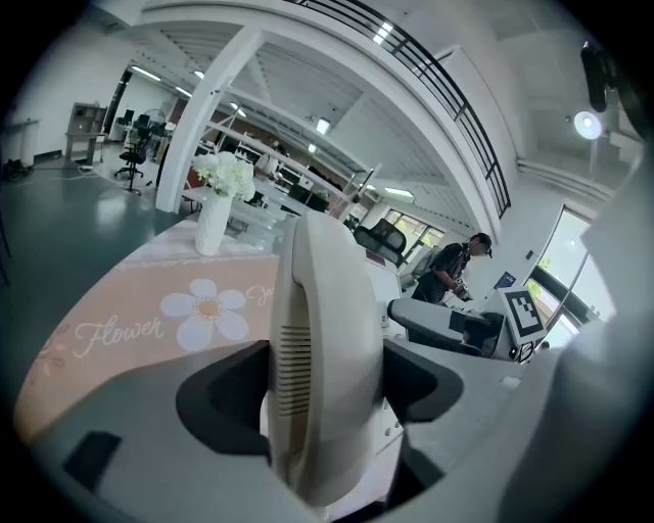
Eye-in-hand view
I want to know how far the surface at (x=351, y=363) is from the camera.
0.068 m
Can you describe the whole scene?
A gripper holds an upright pale plastic object with a row of vents over a table in a large, bright indoor space. White flowers stand on a tabletop decorated with a daisy and writing, and a person in a dark cap stands farther back. Office chairs, white beams, a black railing and tall windows fill the background.
Please identify which of the surface at (x=229, y=141) and the vase at (x=213, y=219) is nearest the camera.
the vase at (x=213, y=219)
Seen from the camera, which is farther off, the surface at (x=198, y=228) or the surface at (x=426, y=210)?
the surface at (x=426, y=210)
camera to the handset at (x=329, y=346) distance pls
0.070 m
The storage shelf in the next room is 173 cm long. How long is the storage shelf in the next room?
173 cm
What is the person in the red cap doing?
The cap is dark, not red; they're standing and looking down.
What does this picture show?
A wide-angle view of a gripper holding a pale plastic object beside a table with white flowers, in an open office-like room.
